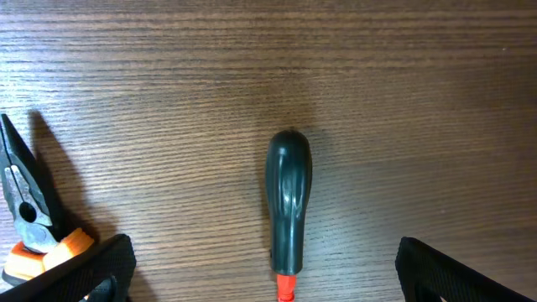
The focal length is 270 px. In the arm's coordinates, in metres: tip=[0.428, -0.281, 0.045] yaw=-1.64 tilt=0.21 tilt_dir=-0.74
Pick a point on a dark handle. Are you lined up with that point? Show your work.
Dark handle: pixel (288, 169)
Going straight down, the gripper lands at: (252, 187)
Offset right in the picture: about 0.015 m
Offset up in the picture: about 0.016 m
Picture right, in the arm's axes = (cos(yaw), sin(yaw)) = (cos(-1.64), sin(-1.64)) = (-0.069, -0.998)
Picture up, in the arm's axes = (-sin(yaw), cos(yaw)) = (0.998, -0.069)
Move = offset right * picture right + offset up * picture up = 0.015 * (-0.069, -0.998) + 0.016 * (0.998, -0.069) = (0.015, -0.016) m
Goal = tip + move = (0.428, -0.281) + (0.015, -0.016) = (0.443, -0.297) m
Distance to move = sqrt(0.015^2 + (-0.016)^2) = 0.022 m
Lined up (within 0.02 m)? 0.022 >= 0.02, so no
